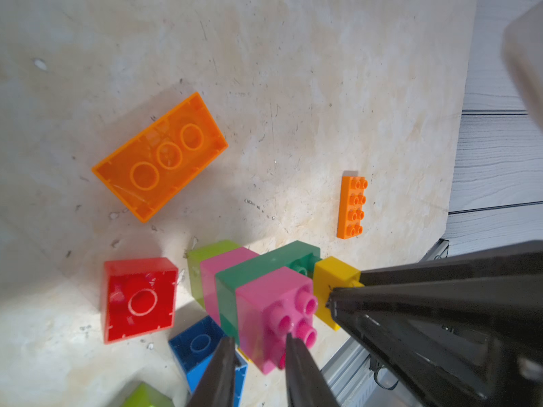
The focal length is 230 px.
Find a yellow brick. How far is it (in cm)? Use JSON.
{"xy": [333, 273], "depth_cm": 11.7}
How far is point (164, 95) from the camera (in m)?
0.122
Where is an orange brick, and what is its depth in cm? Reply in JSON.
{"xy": [150, 168], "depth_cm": 11.2}
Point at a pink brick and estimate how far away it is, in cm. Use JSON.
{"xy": [277, 301], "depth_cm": 9.0}
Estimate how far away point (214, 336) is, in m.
0.149
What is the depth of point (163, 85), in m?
0.120
